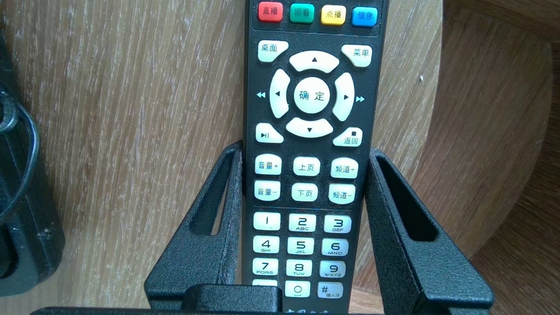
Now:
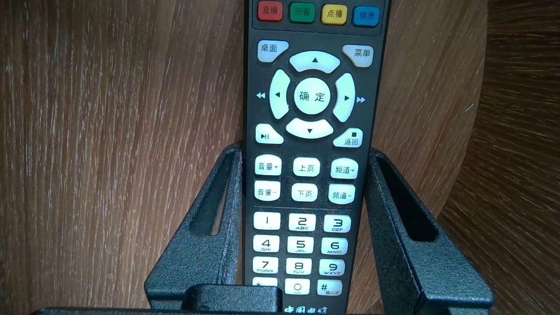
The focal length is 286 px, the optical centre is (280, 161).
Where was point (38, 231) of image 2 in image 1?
hidden
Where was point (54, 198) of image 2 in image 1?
hidden
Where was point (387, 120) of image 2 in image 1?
[496, 139]
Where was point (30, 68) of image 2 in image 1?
hidden
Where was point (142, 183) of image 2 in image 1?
hidden
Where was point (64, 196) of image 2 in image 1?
hidden
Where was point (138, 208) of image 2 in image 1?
hidden
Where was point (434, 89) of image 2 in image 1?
[527, 123]
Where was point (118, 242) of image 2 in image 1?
hidden
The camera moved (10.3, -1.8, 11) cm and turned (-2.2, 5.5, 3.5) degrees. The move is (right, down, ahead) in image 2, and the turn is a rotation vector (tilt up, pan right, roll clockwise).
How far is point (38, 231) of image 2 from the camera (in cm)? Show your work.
Match in image 1: hidden, so can't triangulate
Depth ≈ 13.8 cm
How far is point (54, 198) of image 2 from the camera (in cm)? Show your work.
Match in image 1: hidden, so can't triangulate
Depth ≈ 13.4 cm
